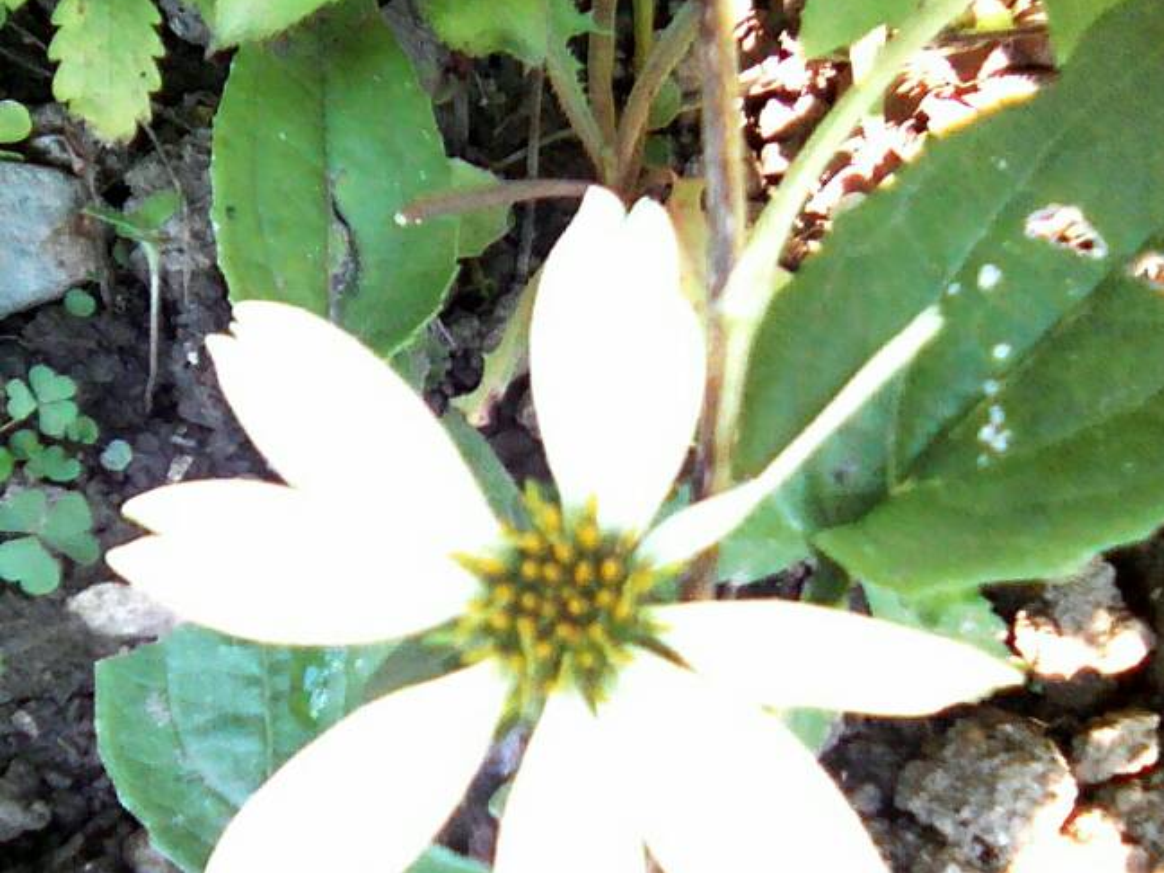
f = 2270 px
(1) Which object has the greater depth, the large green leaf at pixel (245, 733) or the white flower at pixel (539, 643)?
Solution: large green leaf
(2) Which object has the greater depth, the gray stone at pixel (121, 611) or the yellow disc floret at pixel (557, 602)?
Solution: gray stone
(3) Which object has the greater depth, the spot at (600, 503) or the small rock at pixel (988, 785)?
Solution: small rock at pixel (988, 785)
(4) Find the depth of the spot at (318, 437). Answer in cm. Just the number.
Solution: 20.8
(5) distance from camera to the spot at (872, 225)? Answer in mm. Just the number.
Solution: 215
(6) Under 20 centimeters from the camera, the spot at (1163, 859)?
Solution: no
